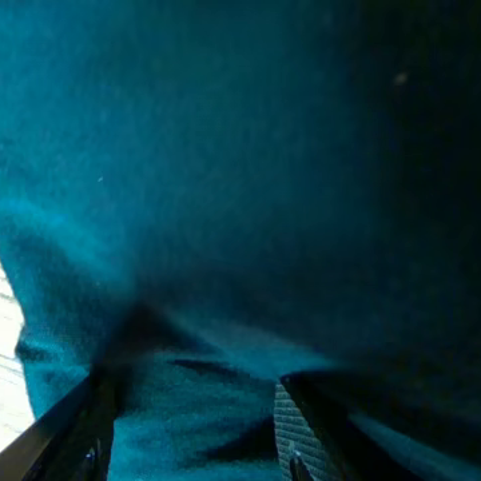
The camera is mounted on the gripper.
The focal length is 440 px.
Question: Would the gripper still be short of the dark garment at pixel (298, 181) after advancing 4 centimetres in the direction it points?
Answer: no

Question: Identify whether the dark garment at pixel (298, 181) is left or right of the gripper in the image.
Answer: right

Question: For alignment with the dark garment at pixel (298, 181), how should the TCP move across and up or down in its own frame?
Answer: 2.3 centimetres to the right and 4.3 centimetres up

